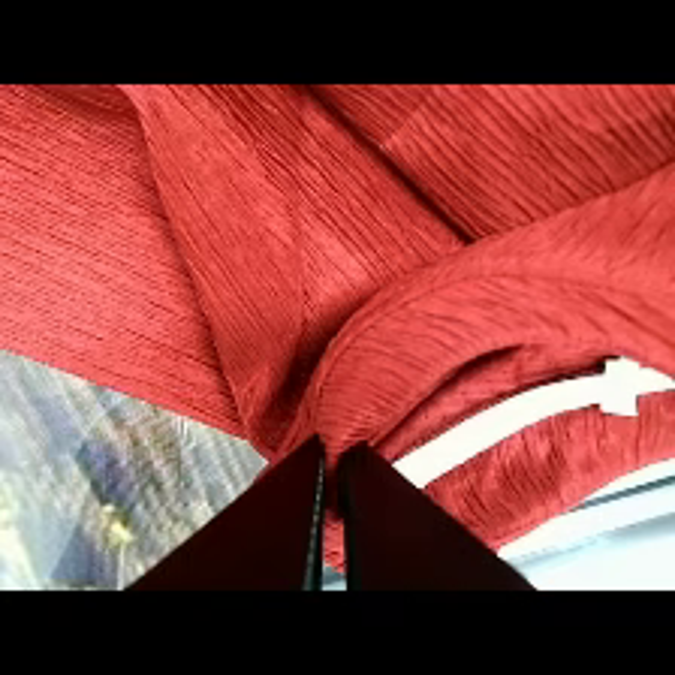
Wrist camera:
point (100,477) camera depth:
234 mm.
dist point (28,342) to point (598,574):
216 mm.
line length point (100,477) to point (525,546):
152 mm.
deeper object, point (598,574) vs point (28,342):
Point (598,574).
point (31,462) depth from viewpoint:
229 mm.
